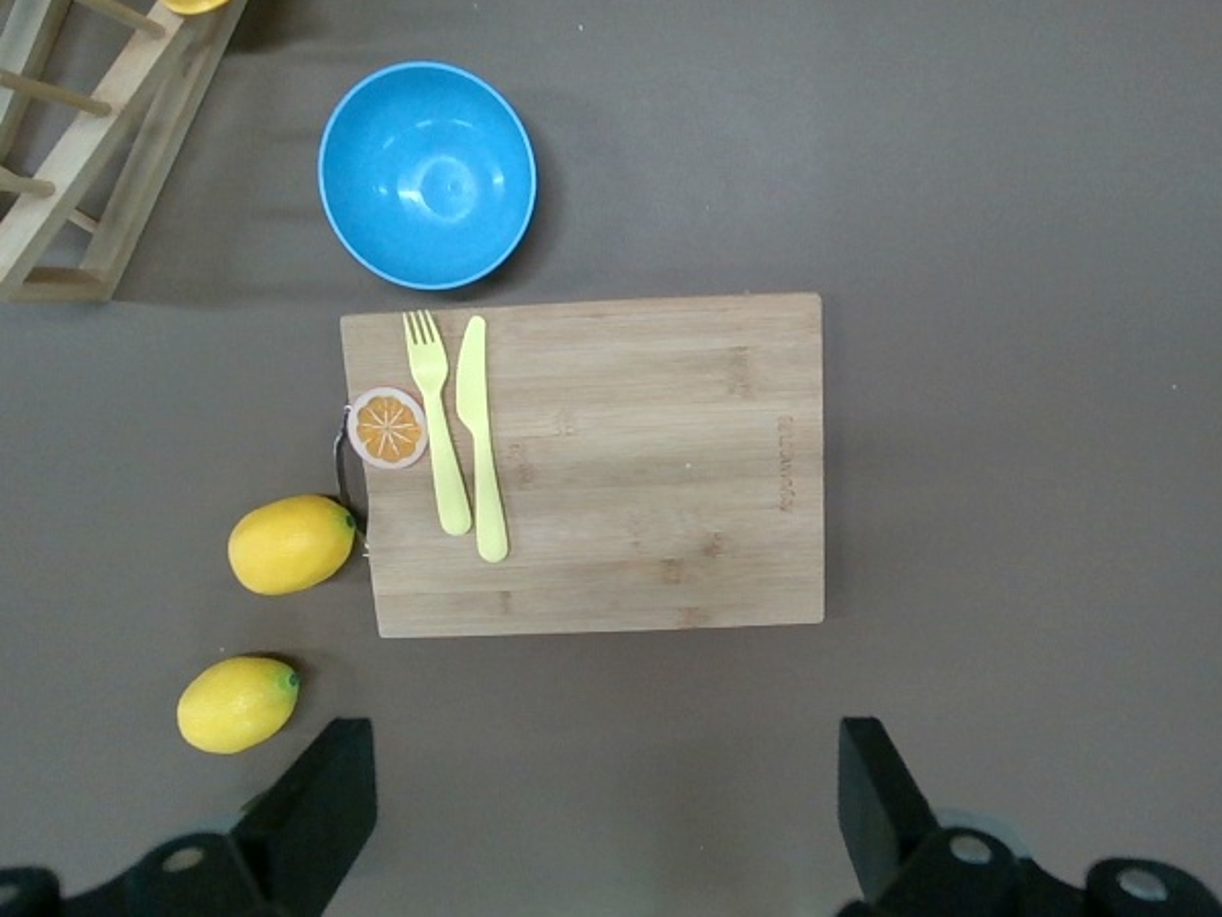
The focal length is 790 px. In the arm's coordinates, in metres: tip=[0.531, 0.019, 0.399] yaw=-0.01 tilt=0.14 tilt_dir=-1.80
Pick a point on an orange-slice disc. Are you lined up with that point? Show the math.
Orange-slice disc: at (387, 418)
Spot straight below the gripper: (660, 402)
Offset right in the picture: about -0.190 m
Offset up in the picture: about -0.008 m
Picture right, in the arm's axes = (cos(yaw), sin(yaw)) = (cos(-0.01), sin(-0.01)) = (1.000, -0.010)
Picture up, in the arm's axes = (-sin(yaw), cos(yaw)) = (0.010, 1.000)
Move = offset right * picture right + offset up * picture up = -0.190 * (1.000, -0.010) + (-0.008) * (0.010, 1.000) = (-0.190, -0.006) m
Target = tip + move = (0.531, 0.019) + (-0.190, -0.006) = (0.341, 0.013) m
Distance to move = sqrt((-0.190)^2 + (-0.006)^2) = 0.190 m
Lined up (within 0.02 m)? 0.190 >= 0.02, so no
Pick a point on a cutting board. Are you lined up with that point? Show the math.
Cutting board: at (658, 422)
Spot straight below the gripper: (660, 402)
Offset right in the picture: about -0.001 m
Offset up in the picture: about -0.014 m
Picture right, in the arm's axes = (cos(yaw), sin(yaw)) = (cos(-0.01), sin(-0.01)) = (1.000, -0.010)
Picture up, in the arm's axes = (-sin(yaw), cos(yaw)) = (0.010, 1.000)
Move = offset right * picture right + offset up * picture up = -0.001 * (1.000, -0.010) + (-0.014) * (0.010, 1.000) = (-0.001, -0.014) m
Target = tip + move = (0.531, 0.019) + (-0.001, -0.014) = (0.530, 0.005) m
Distance to move = sqrt((-0.001)^2 + (-0.014)^2) = 0.014 m
Lined up (within 0.02 m)? 0.014 < 0.02, so yes
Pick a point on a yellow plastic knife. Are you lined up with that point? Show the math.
Yellow plastic knife: at (473, 365)
Spot straight below the gripper: (660, 402)
Offset right in the picture: about -0.127 m
Offset up in the picture: about 0.028 m
Picture right, in the arm's axes = (cos(yaw), sin(yaw)) = (cos(-0.01), sin(-0.01)) = (1.000, -0.010)
Picture up, in the arm's axes = (-sin(yaw), cos(yaw)) = (0.010, 1.000)
Move = offset right * picture right + offset up * picture up = -0.127 * (1.000, -0.010) + 0.028 * (0.010, 1.000) = (-0.127, 0.029) m
Target = tip + move = (0.531, 0.019) + (-0.127, 0.029) = (0.404, 0.048) m
Distance to move = sqrt((-0.127)^2 + 0.029^2) = 0.130 m
Lined up (within 0.02 m)? 0.130 >= 0.02, so no
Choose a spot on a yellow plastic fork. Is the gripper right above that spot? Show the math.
Yellow plastic fork: at (428, 357)
Spot straight below the gripper: (660, 402)
Offset right in the picture: about -0.157 m
Offset up in the picture: about 0.034 m
Picture right, in the arm's axes = (cos(yaw), sin(yaw)) = (cos(-0.01), sin(-0.01)) = (1.000, -0.010)
Picture up, in the arm's axes = (-sin(yaw), cos(yaw)) = (0.010, 1.000)
Move = offset right * picture right + offset up * picture up = -0.157 * (1.000, -0.010) + 0.034 * (0.010, 1.000) = (-0.157, 0.036) m
Target = tip + move = (0.531, 0.019) + (-0.157, 0.036) = (0.374, 0.055) m
Distance to move = sqrt((-0.157)^2 + 0.036^2) = 0.161 m
Lined up (within 0.02 m)? 0.161 >= 0.02, so no
